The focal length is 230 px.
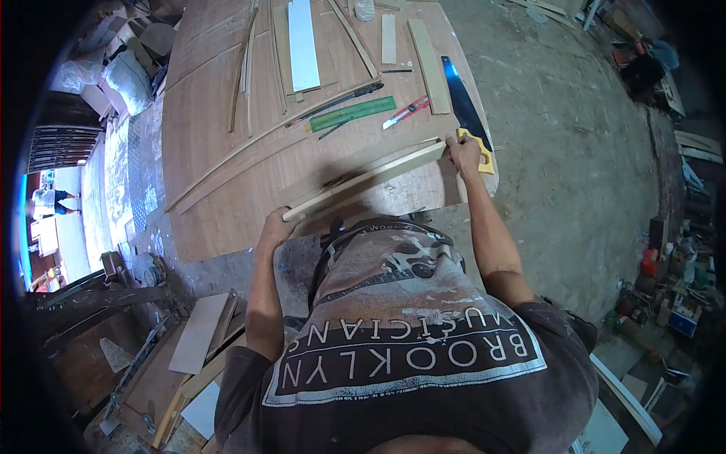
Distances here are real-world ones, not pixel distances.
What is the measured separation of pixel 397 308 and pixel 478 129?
0.613 m

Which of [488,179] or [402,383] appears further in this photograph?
[488,179]

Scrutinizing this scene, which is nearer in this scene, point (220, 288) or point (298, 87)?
point (298, 87)

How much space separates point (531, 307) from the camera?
0.842 feet

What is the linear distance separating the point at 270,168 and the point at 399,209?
0.414 m

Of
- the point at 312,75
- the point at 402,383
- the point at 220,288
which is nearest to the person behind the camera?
the point at 402,383

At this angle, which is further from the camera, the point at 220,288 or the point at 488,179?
the point at 220,288

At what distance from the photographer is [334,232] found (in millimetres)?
533

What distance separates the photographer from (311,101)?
0.600m

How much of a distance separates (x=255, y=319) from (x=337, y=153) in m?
0.483

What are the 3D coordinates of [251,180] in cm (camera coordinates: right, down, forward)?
(-39.6, -17.4, 65.2)

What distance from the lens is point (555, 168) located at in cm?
138.2

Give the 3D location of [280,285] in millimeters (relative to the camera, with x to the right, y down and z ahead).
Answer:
(-704, 371, 1590)

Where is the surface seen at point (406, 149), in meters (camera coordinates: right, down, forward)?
(0.086, -0.242, 0.624)

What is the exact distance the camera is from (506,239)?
38.2 centimetres

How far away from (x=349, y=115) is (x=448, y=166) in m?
0.327

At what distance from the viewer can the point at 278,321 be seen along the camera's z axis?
16.55 inches

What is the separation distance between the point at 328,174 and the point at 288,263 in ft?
3.361

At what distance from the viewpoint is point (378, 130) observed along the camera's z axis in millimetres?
625

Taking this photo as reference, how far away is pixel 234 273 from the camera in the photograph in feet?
5.008

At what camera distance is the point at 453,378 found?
6.24 inches

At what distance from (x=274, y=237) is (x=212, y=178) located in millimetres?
412

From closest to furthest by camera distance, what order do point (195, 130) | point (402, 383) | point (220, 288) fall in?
point (402, 383), point (195, 130), point (220, 288)
